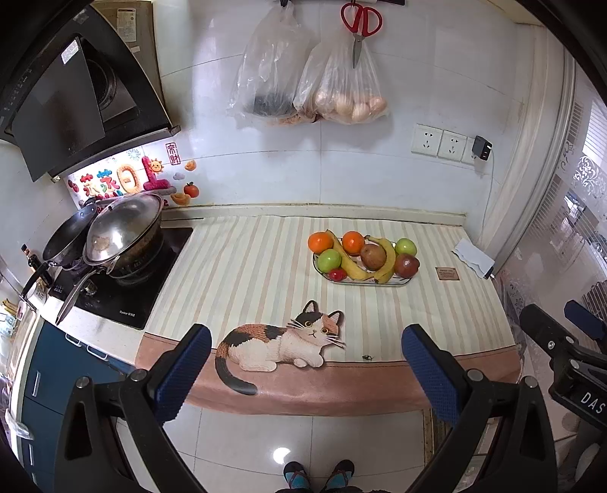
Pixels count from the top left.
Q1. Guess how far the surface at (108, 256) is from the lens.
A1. roughly 44.1 centimeters

